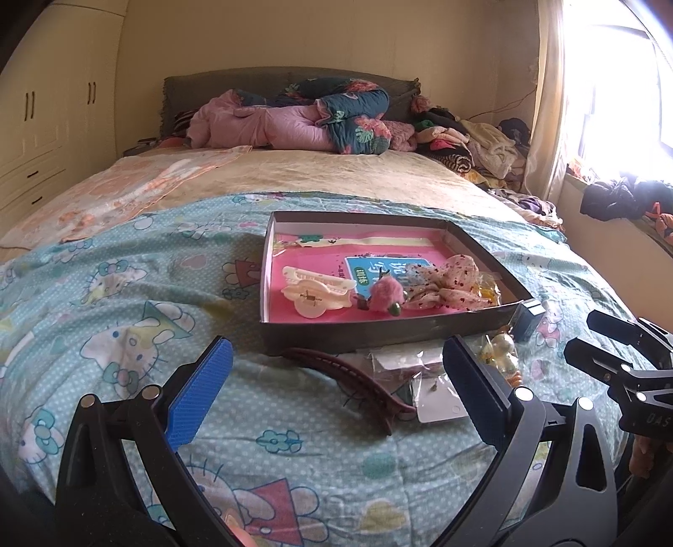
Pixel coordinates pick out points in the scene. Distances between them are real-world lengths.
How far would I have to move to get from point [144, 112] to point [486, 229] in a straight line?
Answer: I get 2816 millimetres.
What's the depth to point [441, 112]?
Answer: 1697 millimetres from the camera.
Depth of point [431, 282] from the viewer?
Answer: Depth: 283 millimetres.
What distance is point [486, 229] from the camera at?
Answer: Roughly 524 millimetres.
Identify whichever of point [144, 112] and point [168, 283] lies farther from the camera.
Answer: point [144, 112]
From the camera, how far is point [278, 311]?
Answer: It's about 248 millimetres away.
